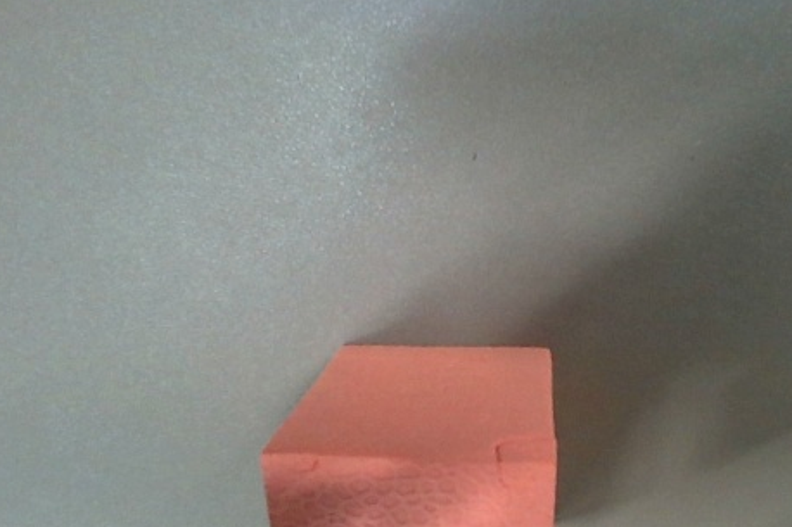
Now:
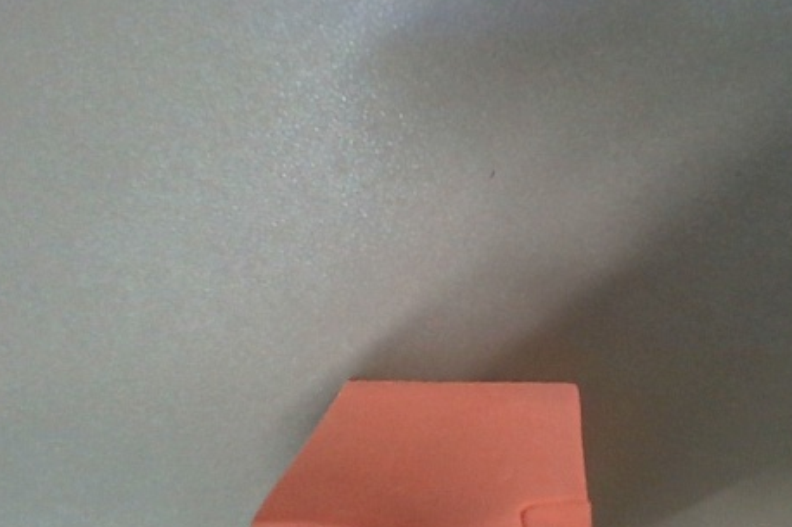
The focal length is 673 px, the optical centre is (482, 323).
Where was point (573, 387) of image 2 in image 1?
[546, 351]
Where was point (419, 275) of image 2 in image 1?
[408, 249]
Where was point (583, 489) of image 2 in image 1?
[551, 430]
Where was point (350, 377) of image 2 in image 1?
[344, 342]
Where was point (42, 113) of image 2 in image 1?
[65, 98]
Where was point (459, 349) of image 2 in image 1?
[443, 317]
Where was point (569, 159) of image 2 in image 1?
[543, 145]
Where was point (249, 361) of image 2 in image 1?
[252, 328]
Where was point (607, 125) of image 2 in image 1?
[577, 114]
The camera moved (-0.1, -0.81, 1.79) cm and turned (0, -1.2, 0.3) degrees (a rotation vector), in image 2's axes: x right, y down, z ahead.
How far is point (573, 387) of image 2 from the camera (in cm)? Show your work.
Same point in image 1: (546, 351)
Lens distortion: small
Corrected for the turn = (546, 351) rotated by (0, 1.2, -0.3) degrees = (560, 351)
Shift in y = 351 - 387 = -36 px
Pixels from centre = 351 - 323 = 28 px
Depth = (focal length * move down - pixels from centre * move ahead) / shift = (673 * (-0.81) - 28 * 1.79) / (-36) = (-545.13 - 50.12) / (-36) = -595.25 / (-36) = 16.5 cm
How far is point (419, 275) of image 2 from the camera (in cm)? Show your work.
Same point in image 1: (408, 249)
Lens distortion: small
Corrected for the turn = (408, 249) rotated by (0, 1.2, -0.3) degrees = (422, 250)
Shift in y = 250 - 275 = -25 px
Pixels from centre = 250 - 323 = -73 px
Depth = (focal length * move down - pixels from centre * move ahead) / shift = (673 * (-0.81) - (-73) * 1.79) / (-25) = (-545.13 - (-130.67)) / (-25) = -414.46 / (-25) = 16.6 cm
